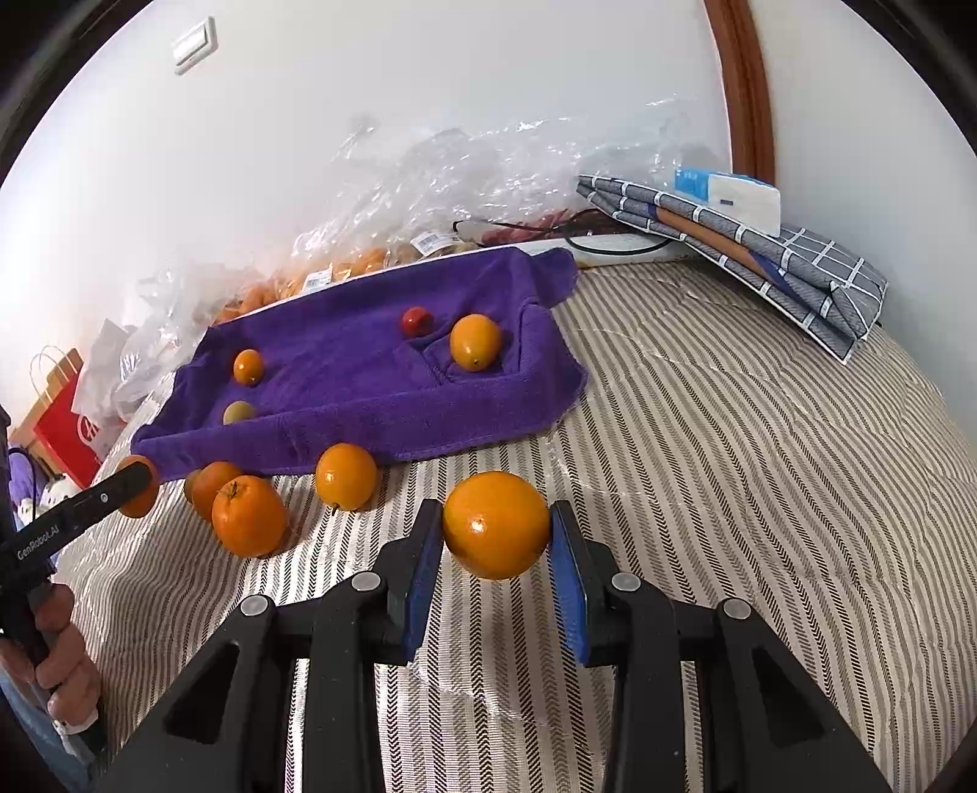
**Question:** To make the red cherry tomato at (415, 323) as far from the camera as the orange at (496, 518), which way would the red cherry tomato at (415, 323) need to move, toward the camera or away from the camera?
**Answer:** toward the camera

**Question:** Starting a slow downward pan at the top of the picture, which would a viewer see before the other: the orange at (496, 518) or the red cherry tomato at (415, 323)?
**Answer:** the red cherry tomato

